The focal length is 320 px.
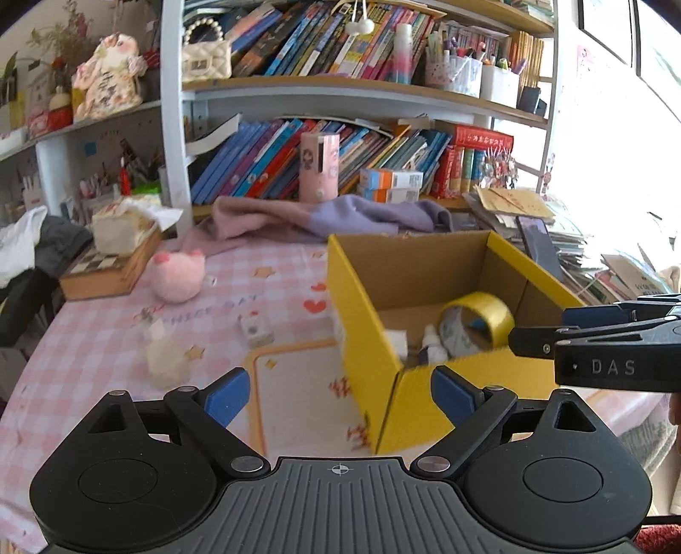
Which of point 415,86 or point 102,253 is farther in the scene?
point 415,86

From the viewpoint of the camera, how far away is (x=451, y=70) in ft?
1.809

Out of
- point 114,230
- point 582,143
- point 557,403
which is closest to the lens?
point 557,403

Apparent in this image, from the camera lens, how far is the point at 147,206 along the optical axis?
1.437 feet

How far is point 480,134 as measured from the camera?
0.757 metres

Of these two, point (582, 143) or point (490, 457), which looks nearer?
point (490, 457)

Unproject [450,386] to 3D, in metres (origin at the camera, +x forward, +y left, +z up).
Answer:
(0.115, -0.042, -0.036)

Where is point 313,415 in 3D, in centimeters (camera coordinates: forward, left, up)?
(29.7, 2.9, -11.9)

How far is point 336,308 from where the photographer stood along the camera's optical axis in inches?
14.05

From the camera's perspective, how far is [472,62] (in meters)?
0.537

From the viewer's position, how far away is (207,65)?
0.463 metres

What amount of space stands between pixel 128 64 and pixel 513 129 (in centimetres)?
112.8

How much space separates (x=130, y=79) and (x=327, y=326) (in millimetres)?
624

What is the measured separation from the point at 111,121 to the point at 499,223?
1.095 meters

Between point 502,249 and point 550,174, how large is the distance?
587 millimetres

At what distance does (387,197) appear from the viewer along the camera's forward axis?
2.359 feet

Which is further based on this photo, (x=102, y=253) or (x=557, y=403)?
(x=102, y=253)

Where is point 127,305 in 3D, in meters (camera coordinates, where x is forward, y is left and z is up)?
(0.422, 0.342, -0.018)

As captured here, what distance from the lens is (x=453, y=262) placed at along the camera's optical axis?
1.402 feet

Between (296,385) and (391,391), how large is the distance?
0.149 m

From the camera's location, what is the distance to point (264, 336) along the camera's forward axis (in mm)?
371

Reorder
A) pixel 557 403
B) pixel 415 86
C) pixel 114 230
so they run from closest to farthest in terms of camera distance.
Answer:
pixel 557 403 → pixel 114 230 → pixel 415 86

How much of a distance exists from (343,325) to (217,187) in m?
0.527
